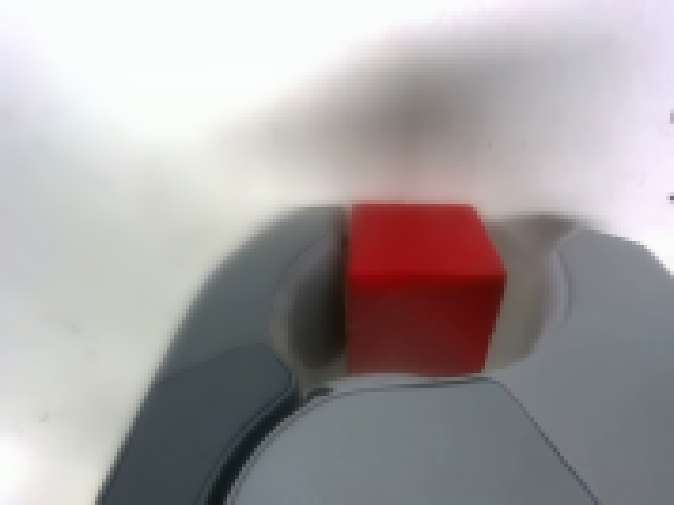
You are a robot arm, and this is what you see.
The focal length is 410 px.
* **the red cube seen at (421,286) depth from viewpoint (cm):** 10
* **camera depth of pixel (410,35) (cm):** 11
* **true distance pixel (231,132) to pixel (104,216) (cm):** 6
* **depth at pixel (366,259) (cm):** 11
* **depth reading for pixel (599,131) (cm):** 12
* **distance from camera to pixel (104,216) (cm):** 14
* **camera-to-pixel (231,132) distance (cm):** 12
